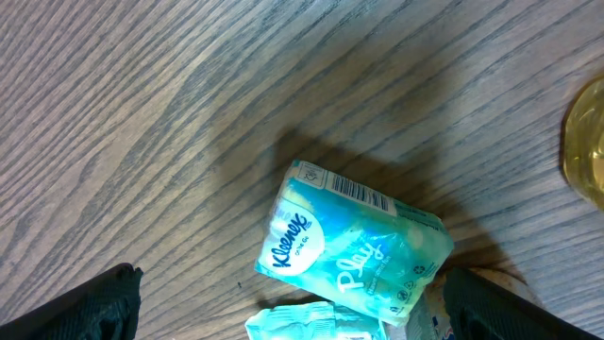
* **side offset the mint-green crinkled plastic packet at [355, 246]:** 0.023 m to the right
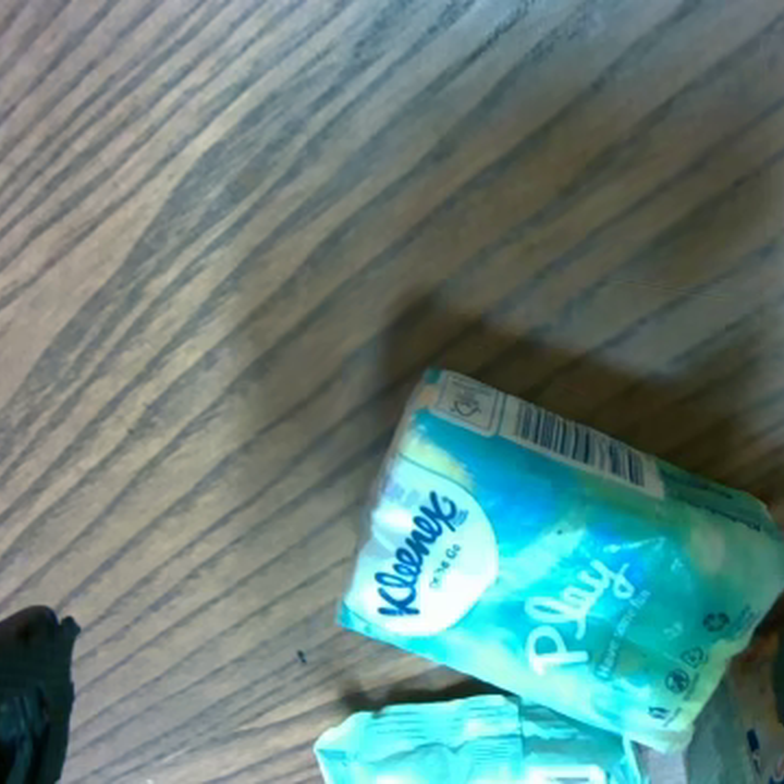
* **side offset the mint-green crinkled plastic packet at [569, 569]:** 0.023 m to the right
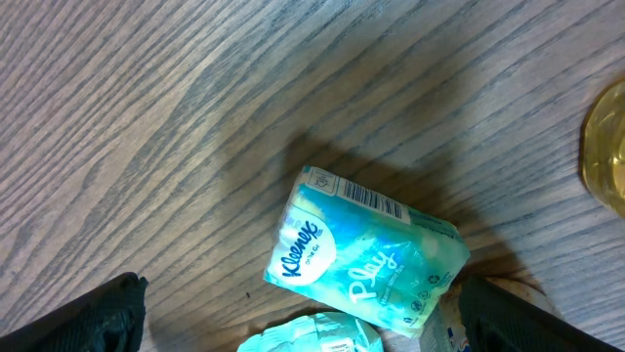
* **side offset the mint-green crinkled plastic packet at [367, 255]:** 0.023 m to the right
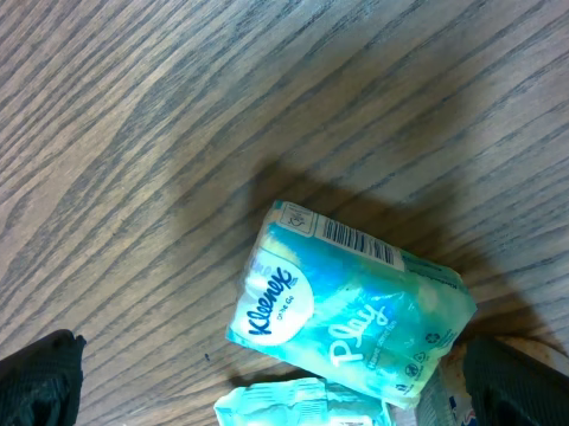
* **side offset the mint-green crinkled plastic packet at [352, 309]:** 0.022 m to the right
